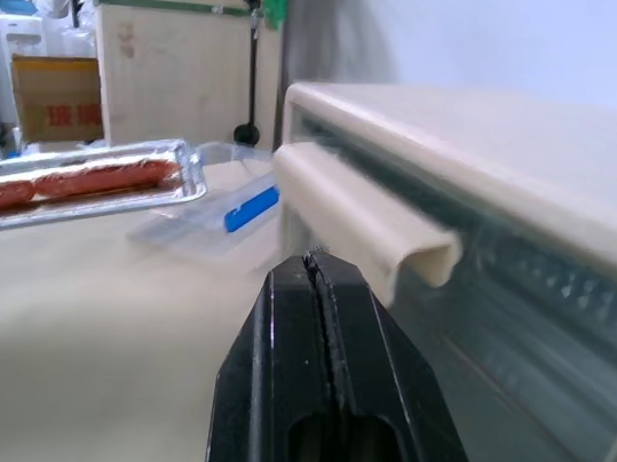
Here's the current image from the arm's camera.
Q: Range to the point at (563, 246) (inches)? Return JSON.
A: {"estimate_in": 5.3}
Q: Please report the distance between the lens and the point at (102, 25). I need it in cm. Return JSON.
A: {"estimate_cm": 98.2}
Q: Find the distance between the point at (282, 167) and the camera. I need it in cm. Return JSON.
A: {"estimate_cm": 24.7}
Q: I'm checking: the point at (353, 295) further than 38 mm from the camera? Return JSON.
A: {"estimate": true}
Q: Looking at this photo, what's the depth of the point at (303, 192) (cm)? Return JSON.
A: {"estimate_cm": 22.0}
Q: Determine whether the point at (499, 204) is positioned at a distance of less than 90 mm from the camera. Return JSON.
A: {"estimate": false}
